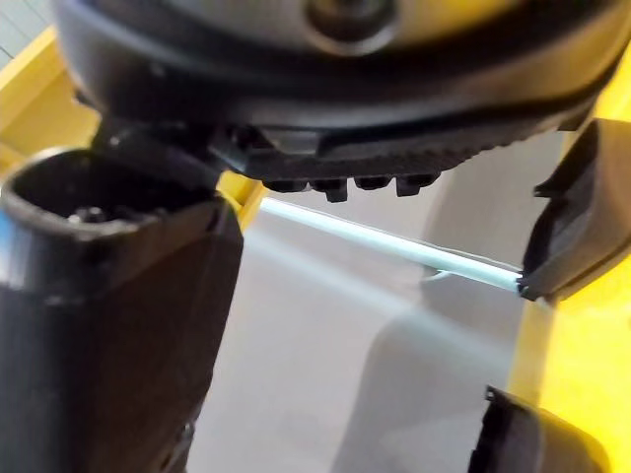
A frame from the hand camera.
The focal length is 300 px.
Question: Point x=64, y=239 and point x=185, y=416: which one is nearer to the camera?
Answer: point x=64, y=239

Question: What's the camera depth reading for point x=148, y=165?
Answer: 62 mm

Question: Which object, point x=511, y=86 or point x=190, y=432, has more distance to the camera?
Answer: point x=190, y=432

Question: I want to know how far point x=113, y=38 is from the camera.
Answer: 43 mm

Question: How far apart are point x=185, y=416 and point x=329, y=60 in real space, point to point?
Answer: 101 mm

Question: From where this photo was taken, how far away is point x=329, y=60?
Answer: 46 mm

